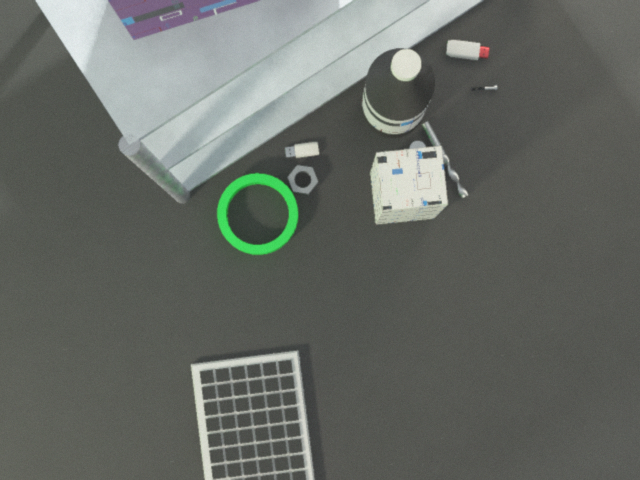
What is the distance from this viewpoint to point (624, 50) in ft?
6.04

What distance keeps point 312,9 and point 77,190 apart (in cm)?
59.6

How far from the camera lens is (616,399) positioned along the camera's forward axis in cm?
181.5

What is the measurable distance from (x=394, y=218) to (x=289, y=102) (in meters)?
0.20

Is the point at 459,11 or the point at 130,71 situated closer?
the point at 130,71

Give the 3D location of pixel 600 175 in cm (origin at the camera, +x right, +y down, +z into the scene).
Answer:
(34.2, -7.9, 183.1)

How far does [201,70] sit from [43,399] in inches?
25.17

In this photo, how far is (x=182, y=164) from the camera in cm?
182.0

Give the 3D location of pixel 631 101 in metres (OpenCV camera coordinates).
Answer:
(0.381, -0.169, 1.836)

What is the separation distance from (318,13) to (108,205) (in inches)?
22.97

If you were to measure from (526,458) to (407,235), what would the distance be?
30.5 centimetres

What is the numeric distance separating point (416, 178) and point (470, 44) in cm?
28.2

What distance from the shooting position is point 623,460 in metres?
1.81

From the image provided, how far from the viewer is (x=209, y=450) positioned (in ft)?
5.89

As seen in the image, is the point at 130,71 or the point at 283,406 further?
the point at 283,406

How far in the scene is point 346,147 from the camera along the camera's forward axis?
6.016 ft

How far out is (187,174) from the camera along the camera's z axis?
181.9 cm

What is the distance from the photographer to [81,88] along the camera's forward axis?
183.8cm

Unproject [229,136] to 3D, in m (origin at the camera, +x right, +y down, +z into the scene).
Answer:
(-0.110, -0.125, 1.822)

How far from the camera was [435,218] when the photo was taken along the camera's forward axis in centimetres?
182.8
